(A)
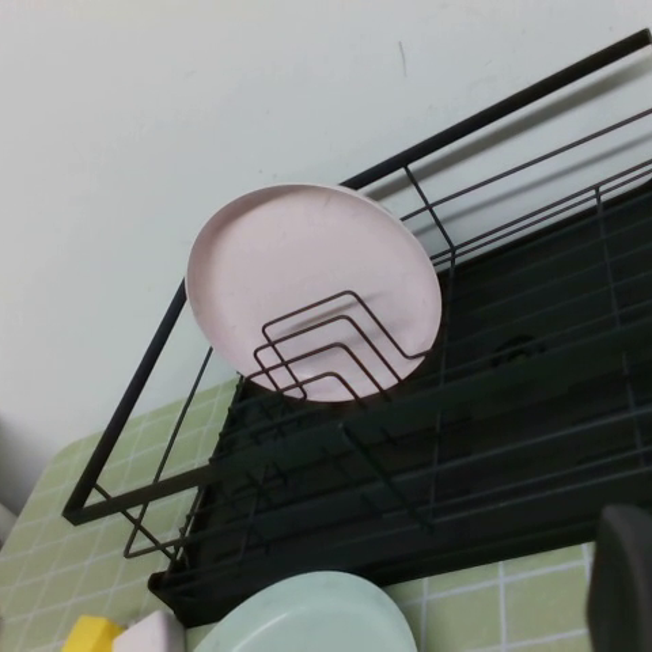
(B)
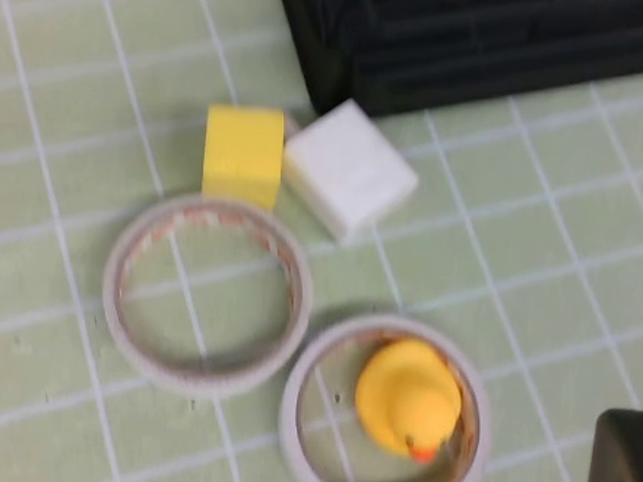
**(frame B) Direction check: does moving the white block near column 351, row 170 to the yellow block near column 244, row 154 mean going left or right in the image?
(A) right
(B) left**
B

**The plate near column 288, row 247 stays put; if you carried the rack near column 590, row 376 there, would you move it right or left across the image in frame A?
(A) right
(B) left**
B

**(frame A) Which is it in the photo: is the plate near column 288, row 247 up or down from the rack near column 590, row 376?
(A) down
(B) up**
B

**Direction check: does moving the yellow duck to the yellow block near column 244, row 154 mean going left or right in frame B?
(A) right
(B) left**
B

